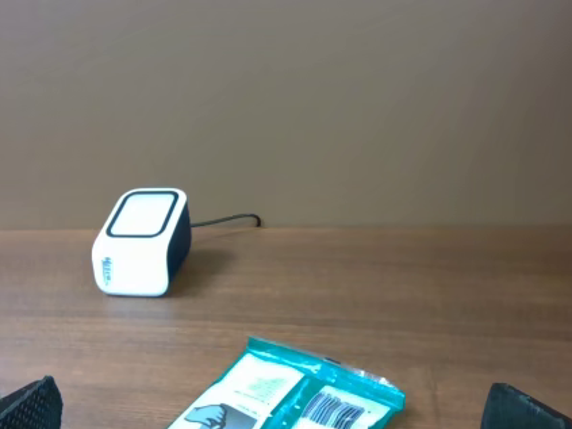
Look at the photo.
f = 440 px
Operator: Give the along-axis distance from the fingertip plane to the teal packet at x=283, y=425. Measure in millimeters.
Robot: about 144 mm
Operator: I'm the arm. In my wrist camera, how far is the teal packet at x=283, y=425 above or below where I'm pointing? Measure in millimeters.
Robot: 162 mm down
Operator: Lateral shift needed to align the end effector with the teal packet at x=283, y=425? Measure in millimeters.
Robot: 7 mm right
